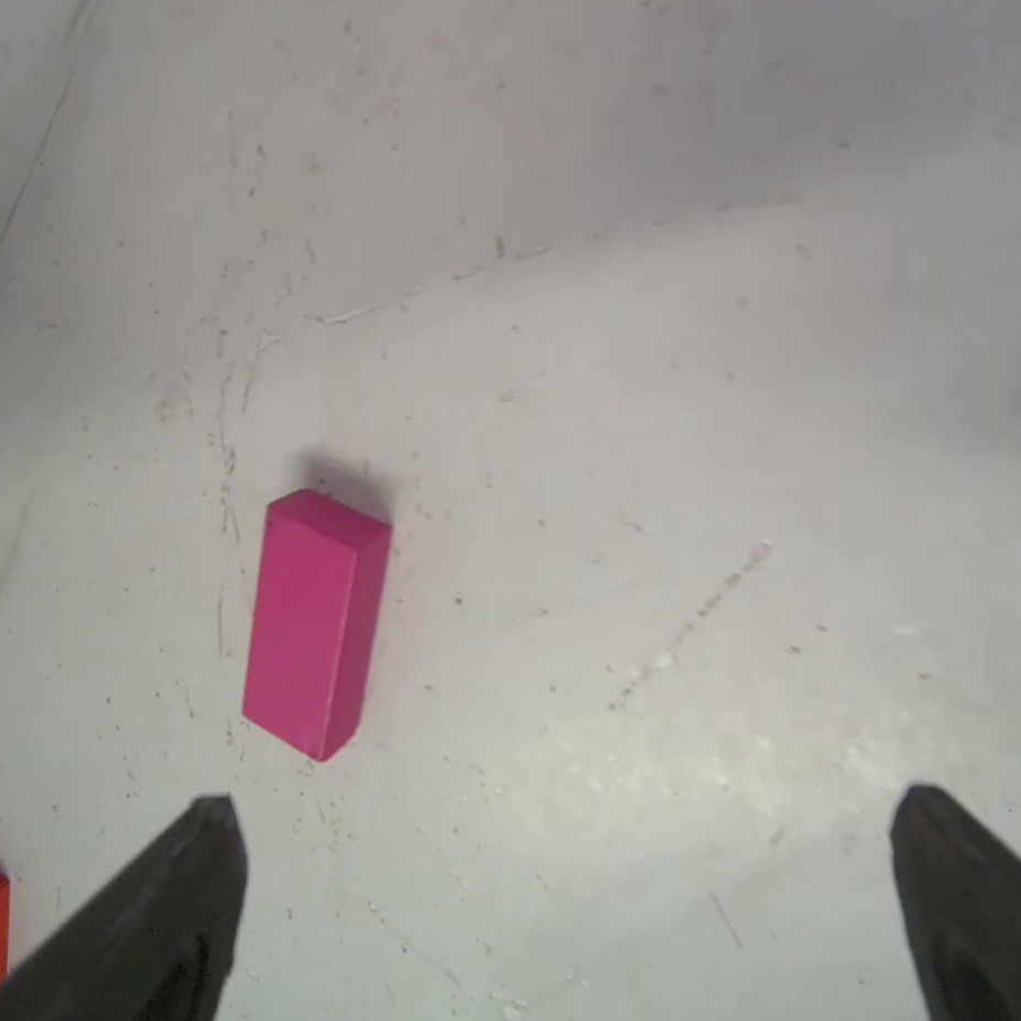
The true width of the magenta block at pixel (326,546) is 1.2 inches.
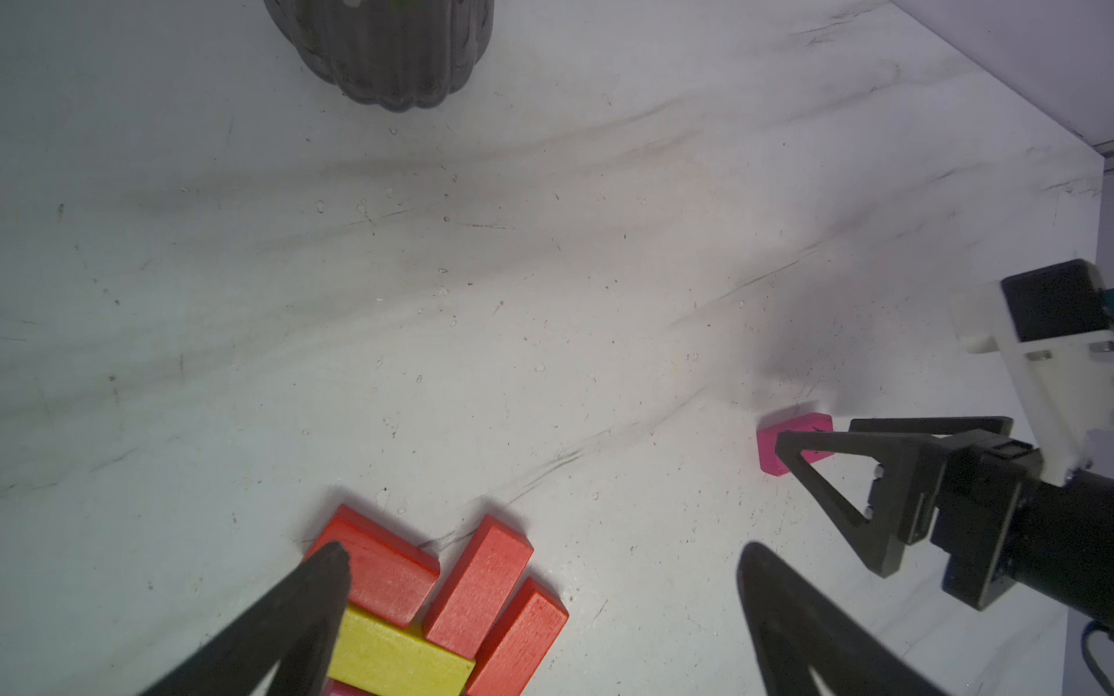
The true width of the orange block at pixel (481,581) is 1.3 inches.
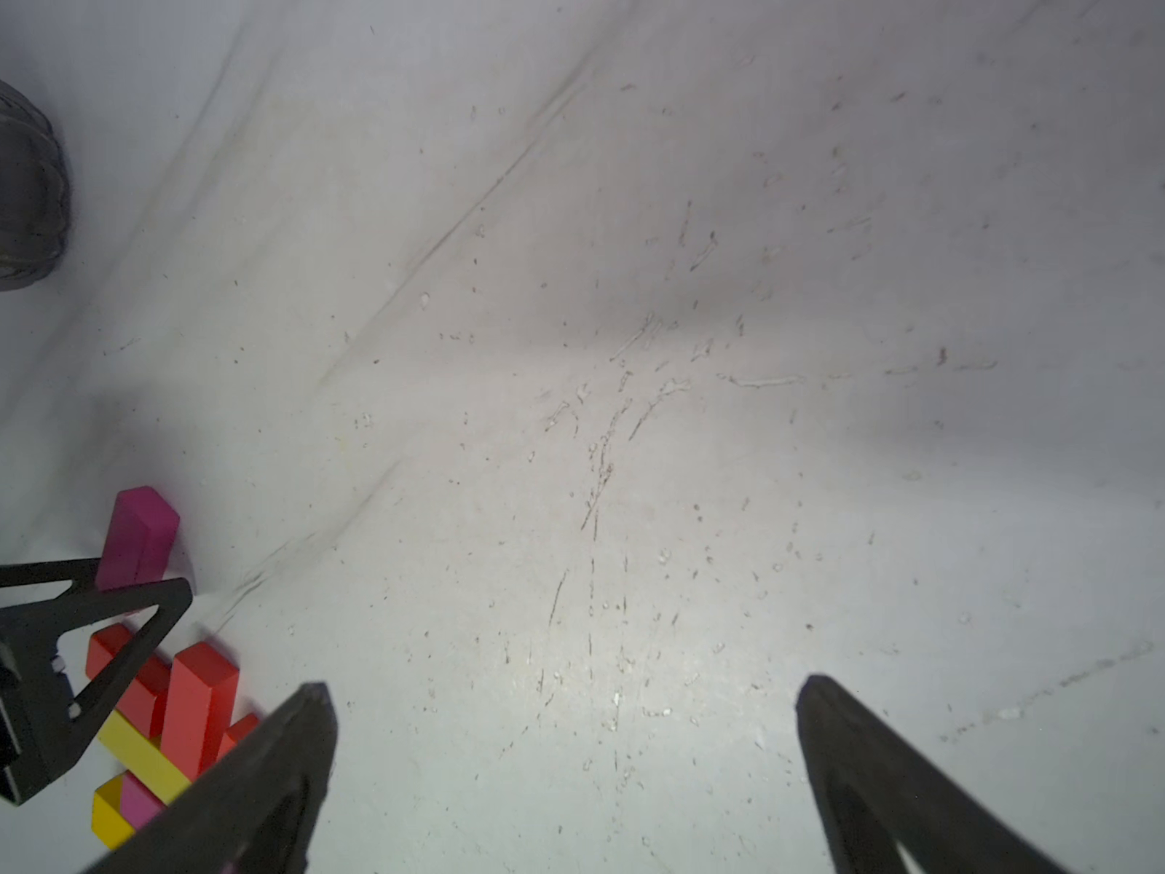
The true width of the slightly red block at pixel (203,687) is 1.3 inches.
